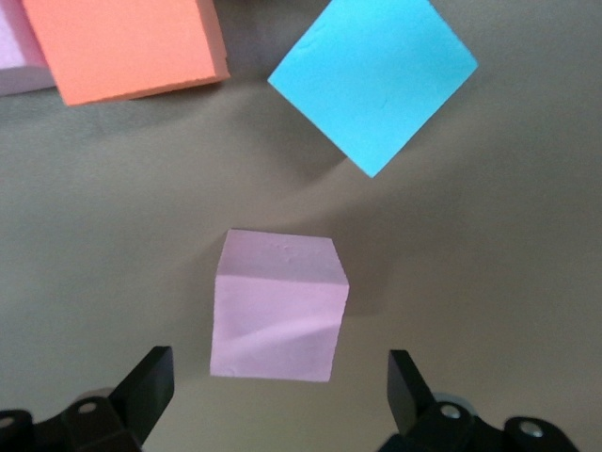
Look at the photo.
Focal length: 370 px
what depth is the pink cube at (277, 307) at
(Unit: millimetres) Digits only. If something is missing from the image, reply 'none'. 175
